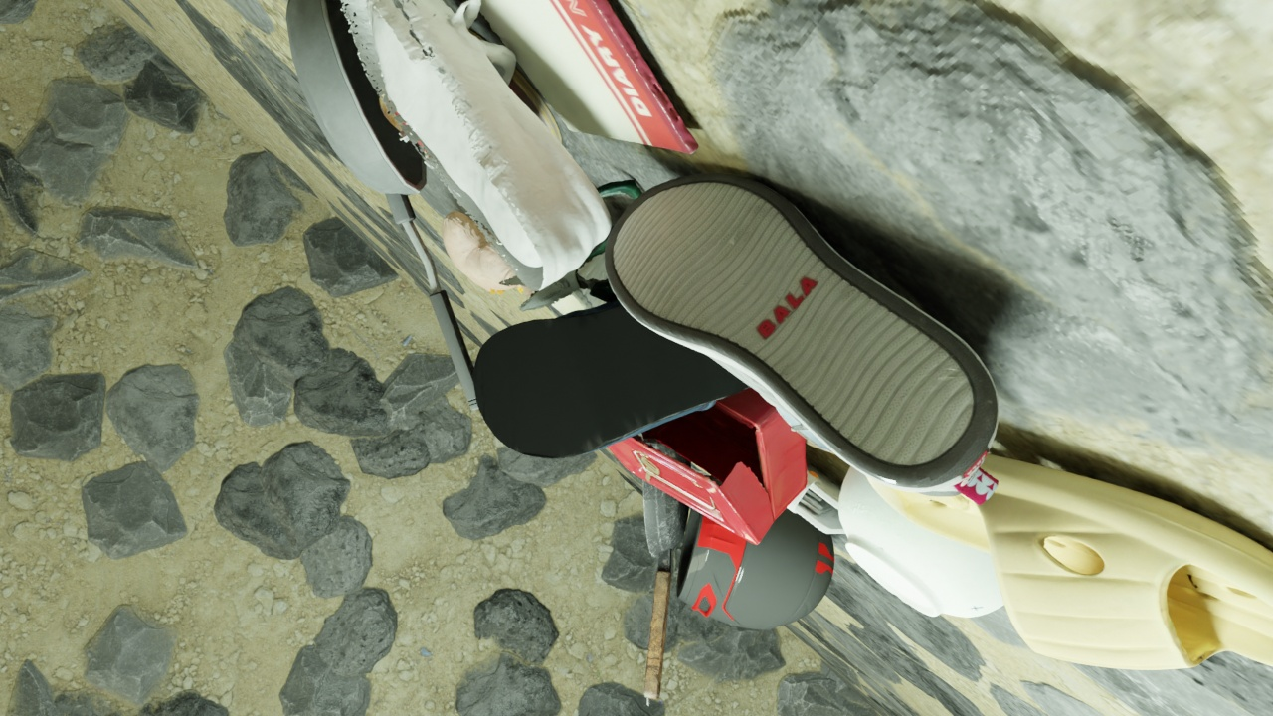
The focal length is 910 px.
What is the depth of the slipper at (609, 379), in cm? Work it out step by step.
Edges: (492, 433), (713, 360)
True size parallel to the image plane ≈ 17.4 cm
Size in pixels = √((713 − 492)² + (433 − 360)²) = 233 px
Distance from the camera = focal length × true size ÷ size in pixels = 910 × 17.4 ÷ 233 = 68.0 cm
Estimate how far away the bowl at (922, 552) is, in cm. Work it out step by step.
Edges: (837, 507), (1000, 608)
True size parallel to the image plane ≈ 14.4 cm
Size in pixels = √((1000 − 837)² + (608 − 507)²) = 192 px
Distance from the camera = focal length × true size ÷ size in pixels = 910 × 14.4 ÷ 192 = 68.2 cm
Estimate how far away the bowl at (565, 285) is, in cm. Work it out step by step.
Edges: (520, 308), (611, 294)
True size parallel to the image plane ≈ 8.0 cm
Size in pixels = √((611 − 520)² + (308 − 294)²) = 92 px
Distance from the camera = focal length × true size ÷ size in pixels = 910 × 8.0 ÷ 92 = 79.1 cm
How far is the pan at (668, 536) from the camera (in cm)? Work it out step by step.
Edges: (656, 443), (657, 699)
True size parallel to the image plane ≈ 28.4 cm
Size in pixels = √((657 − 656)² + (699 − 443)²) = 256 px
Distance from the camera = focal length × true size ÷ size in pixels = 910 × 28.4 ÷ 256 = 101.0 cm
